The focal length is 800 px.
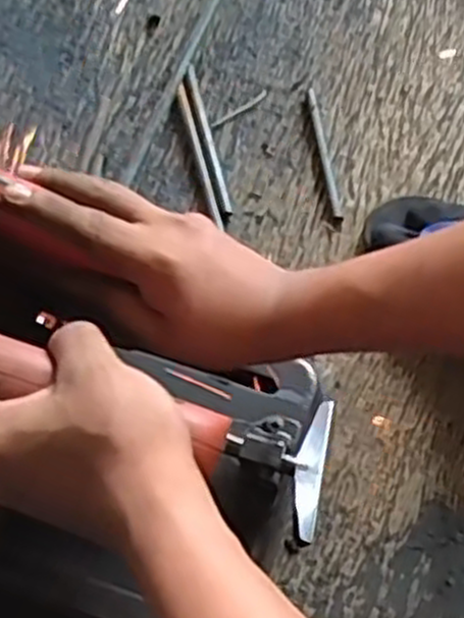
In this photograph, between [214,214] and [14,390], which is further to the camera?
[214,214]

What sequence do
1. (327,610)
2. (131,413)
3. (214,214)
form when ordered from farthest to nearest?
1. (214,214)
2. (327,610)
3. (131,413)

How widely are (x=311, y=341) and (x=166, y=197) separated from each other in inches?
18.10

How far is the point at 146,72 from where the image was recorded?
2.940 feet

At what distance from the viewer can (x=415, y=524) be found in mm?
714

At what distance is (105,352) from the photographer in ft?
1.17

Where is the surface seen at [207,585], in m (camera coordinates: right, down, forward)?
(-0.007, 0.097, 0.290)

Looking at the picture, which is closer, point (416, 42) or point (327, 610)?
point (327, 610)

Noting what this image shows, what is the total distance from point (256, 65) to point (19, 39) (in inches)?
10.54

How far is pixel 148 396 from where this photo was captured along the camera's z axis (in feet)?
1.15

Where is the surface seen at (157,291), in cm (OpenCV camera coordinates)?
(-3.6, -0.9, 41.8)

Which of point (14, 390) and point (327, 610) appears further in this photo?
point (327, 610)

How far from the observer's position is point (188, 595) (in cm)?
28.9

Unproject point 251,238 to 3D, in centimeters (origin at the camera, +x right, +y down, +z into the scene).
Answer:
(2.2, -7.2, 81.9)

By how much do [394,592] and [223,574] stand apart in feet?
1.49

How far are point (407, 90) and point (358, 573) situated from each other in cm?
49.6

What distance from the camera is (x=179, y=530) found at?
0.31m

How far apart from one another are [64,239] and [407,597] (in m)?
0.47

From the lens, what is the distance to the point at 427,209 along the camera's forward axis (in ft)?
2.52

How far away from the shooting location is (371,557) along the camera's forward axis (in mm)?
713

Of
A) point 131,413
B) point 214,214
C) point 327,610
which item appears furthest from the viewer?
point 214,214

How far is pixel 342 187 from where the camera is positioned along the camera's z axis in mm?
818

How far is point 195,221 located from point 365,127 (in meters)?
0.46
